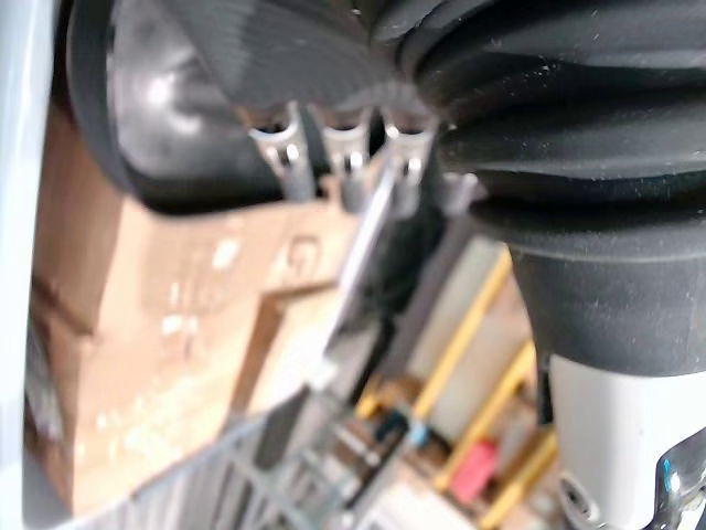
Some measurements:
- Depth reading at pixel <555, 264>?
- 0.067 m
- Depth reading at pixel <231, 67>?
- 0.087 m
- Depth reading at pixel <345, 145>?
- 0.135 m
- Depth reading at pixel <585, 481>?
- 0.086 m
- Depth reading at pixel <621, 414>?
- 0.068 m
- Depth reading at pixel <255, 61>?
- 0.083 m
